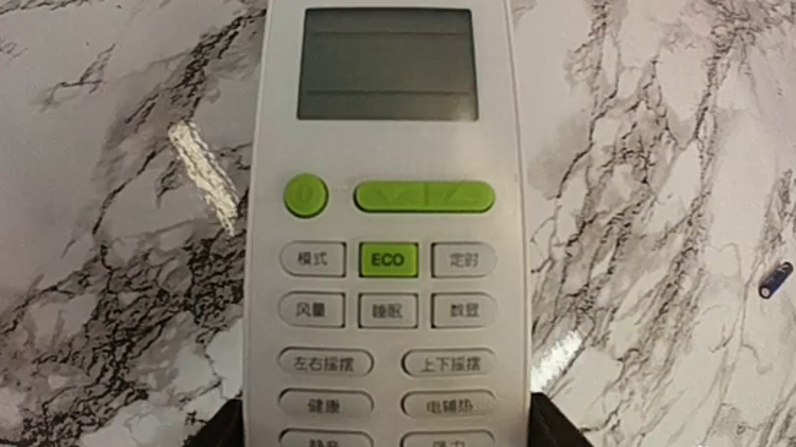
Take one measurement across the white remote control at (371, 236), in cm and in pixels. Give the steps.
True size ~ 5.3 cm
Edge pixels: (248, 236), (523, 236)
Size in the image = 523 - 248 = 275 px
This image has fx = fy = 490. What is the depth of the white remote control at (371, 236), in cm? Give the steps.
Distance = focal length * true size / size in the image = 490 * 5.3 / 275 = 9.4 cm
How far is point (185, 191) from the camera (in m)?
0.16
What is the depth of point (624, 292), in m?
0.21
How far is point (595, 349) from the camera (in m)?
0.20
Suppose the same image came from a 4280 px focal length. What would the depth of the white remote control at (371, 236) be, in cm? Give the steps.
Distance = focal length * true size / size in the image = 4280 * 5.3 / 275 = 82.5 cm
